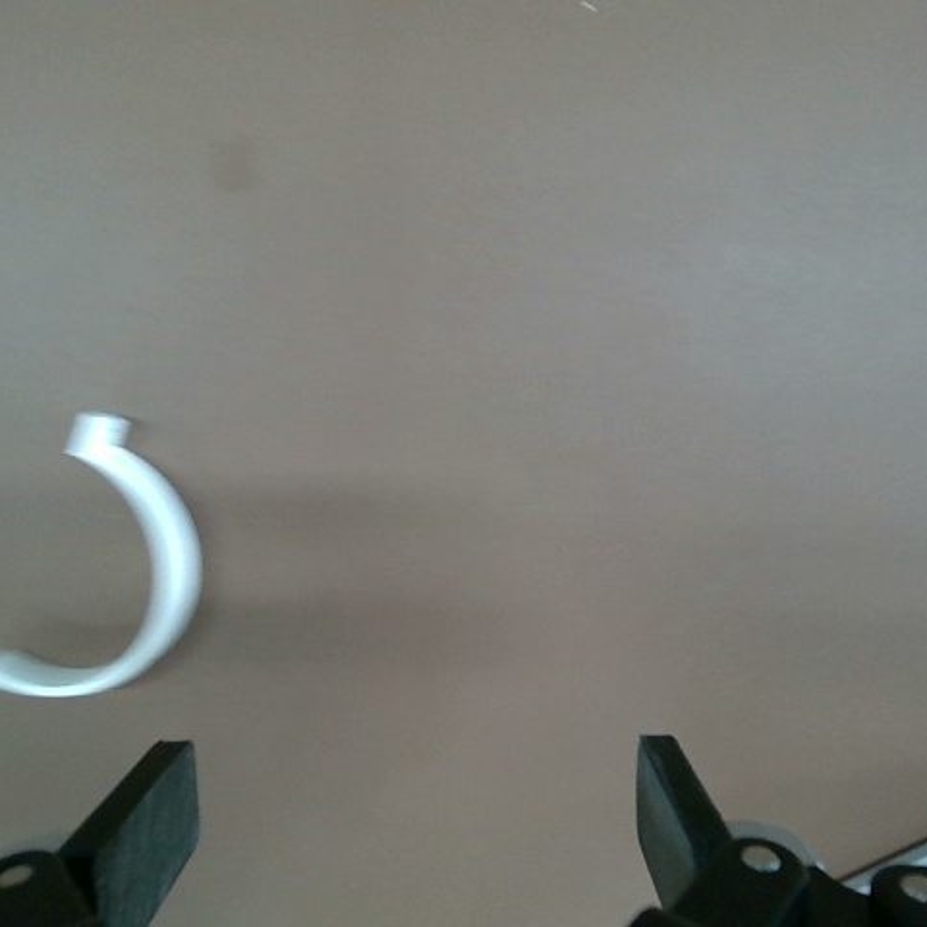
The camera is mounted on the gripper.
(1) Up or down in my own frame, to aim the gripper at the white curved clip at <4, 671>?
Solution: Down.
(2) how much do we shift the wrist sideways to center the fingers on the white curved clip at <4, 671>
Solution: Left: 27.5 centimeters.
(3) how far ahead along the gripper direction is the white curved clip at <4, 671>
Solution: 28.6 centimeters.
